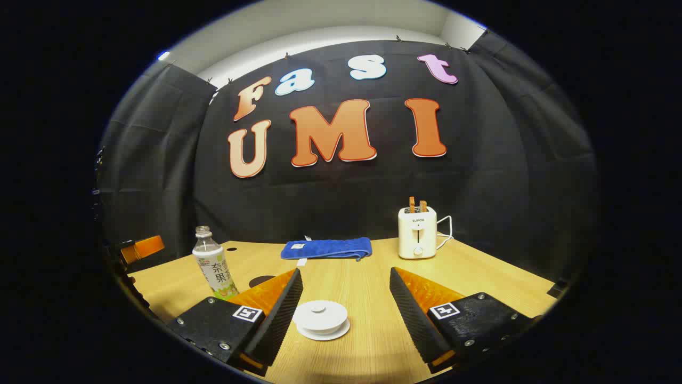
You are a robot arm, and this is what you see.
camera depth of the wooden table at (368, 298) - 0.314 metres.
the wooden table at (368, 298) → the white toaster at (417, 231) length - 0.291 metres.
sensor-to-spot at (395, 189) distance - 0.755 metres.
